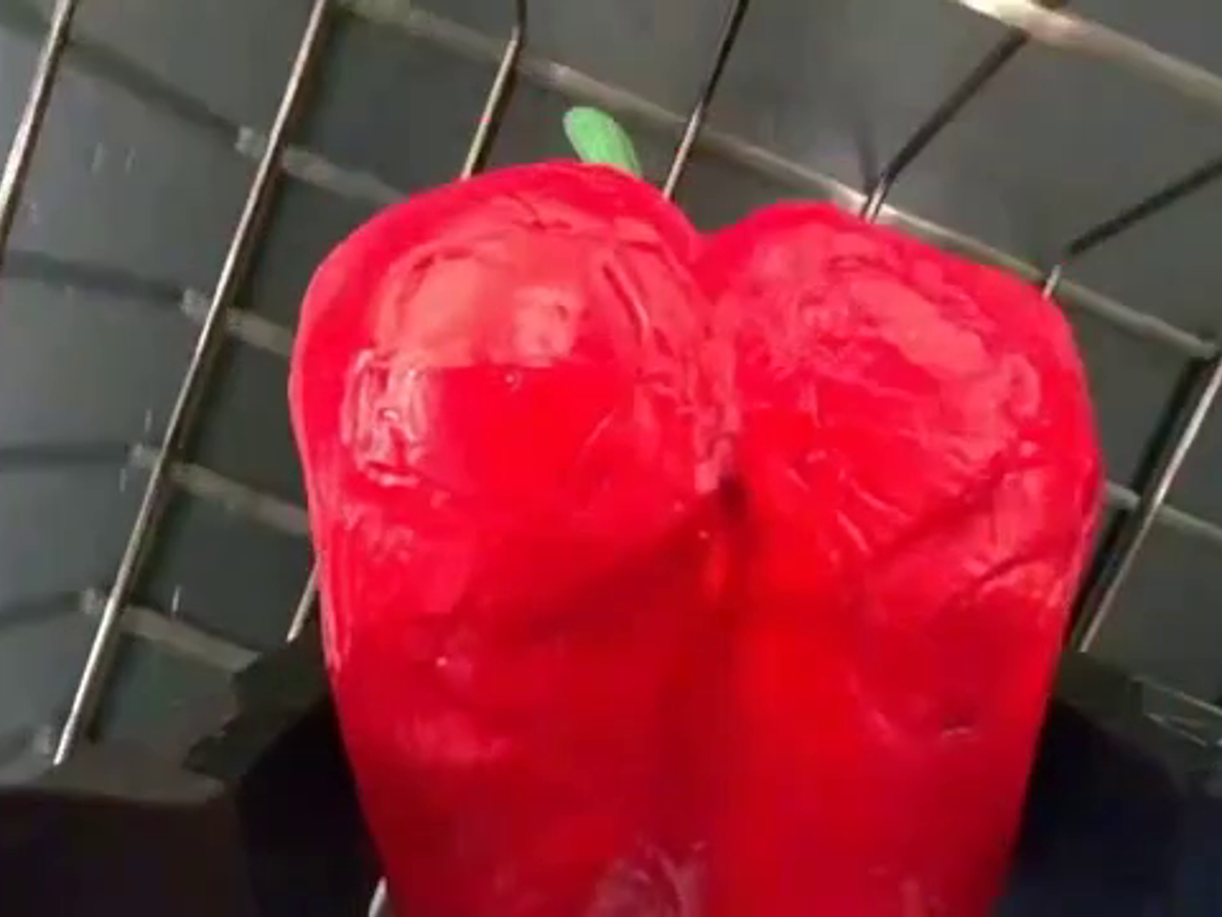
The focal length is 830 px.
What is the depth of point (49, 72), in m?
0.12
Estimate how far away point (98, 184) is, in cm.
12.7
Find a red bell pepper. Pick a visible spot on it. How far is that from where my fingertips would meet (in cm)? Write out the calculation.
Where the fingertips would meet: at (656, 611), depth ~ 11.0 cm
Red bell pepper: at (706, 459), depth ~ 6.3 cm
Ahead = object depth - fingertip depth = 6.3 - 11.0 = -4.7 cm
Right of the fingertips ~ 0.0 cm
Down from the fingertips ~ -2.0 cm
Distance = sqrt(ahead**2 + right**2 + down**2) = sqrt((-4.7)**2 + 0.0**2 + (-2.0)**2) = 5.1 cm
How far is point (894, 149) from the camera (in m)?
0.12
